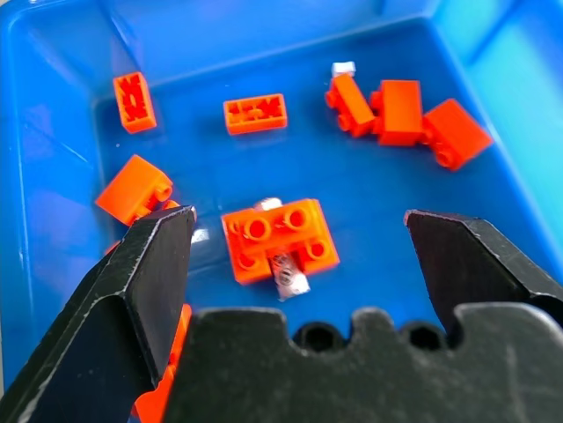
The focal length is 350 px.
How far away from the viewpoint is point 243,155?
20.1 cm

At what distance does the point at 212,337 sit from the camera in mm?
51

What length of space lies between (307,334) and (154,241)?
3.8 cm

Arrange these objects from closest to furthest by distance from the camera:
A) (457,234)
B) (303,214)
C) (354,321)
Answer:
(354,321)
(457,234)
(303,214)

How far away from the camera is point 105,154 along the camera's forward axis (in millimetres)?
203

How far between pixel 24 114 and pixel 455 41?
0.757 ft

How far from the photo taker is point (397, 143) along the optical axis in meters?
0.196

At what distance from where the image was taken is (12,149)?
0.138 metres

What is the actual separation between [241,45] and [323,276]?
142 millimetres

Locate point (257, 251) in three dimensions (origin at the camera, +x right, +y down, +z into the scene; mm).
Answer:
(-9, 18, 158)

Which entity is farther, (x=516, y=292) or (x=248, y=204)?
(x=248, y=204)

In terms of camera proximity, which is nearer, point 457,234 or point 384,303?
point 457,234

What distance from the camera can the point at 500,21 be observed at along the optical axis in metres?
0.172

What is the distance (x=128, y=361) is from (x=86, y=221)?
12.8cm

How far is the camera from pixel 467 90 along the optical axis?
20.1 cm

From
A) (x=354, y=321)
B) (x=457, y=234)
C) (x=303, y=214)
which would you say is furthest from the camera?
(x=303, y=214)

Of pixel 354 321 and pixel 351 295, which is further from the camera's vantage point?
pixel 351 295

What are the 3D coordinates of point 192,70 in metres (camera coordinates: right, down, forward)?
(-0.052, -0.086, 0.211)

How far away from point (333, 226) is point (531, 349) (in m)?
0.138

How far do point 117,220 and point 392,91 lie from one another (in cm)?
16.5

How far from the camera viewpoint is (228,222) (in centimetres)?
16.3

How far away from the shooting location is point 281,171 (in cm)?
19.7

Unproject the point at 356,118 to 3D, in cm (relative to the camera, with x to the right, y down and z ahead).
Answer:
(4.3, -5.0, 18.6)
